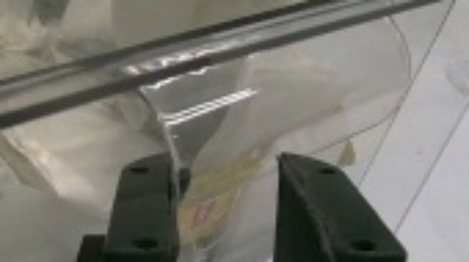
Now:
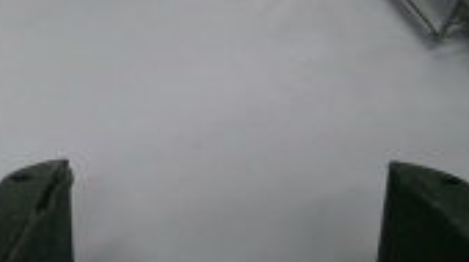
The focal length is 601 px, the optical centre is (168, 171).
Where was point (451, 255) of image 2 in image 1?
on the gripper
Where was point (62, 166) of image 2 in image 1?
on the gripper
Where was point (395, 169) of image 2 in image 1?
on the gripper
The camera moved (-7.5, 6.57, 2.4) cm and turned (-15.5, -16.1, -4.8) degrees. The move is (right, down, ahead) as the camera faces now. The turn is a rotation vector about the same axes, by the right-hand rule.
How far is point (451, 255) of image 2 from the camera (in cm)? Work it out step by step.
In image 1: it moves with the camera, so can't triangulate
Depth by eye ≈ 7.6 cm
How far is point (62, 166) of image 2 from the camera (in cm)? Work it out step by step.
In image 1: it moves with the camera, so can't triangulate
Depth by eye ≈ 9.6 cm
